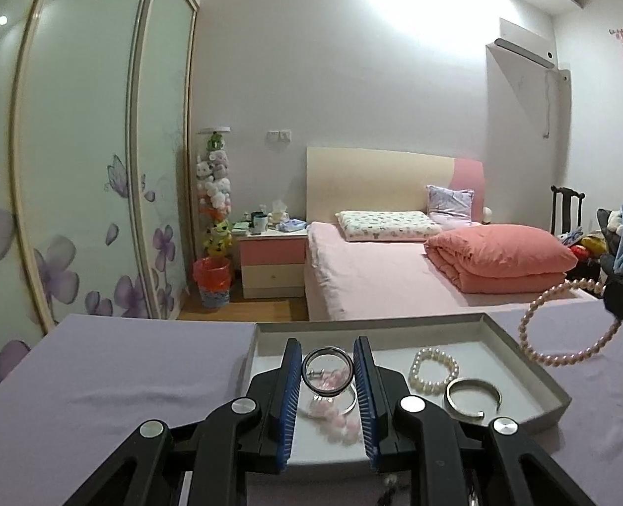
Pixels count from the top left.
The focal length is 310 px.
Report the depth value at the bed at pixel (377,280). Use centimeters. roughly 134 cm
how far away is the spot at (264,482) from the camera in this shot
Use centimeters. roughly 19 cm
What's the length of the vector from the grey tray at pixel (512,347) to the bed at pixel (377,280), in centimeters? roughly 103 cm
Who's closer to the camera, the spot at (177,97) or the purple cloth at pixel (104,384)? the purple cloth at pixel (104,384)
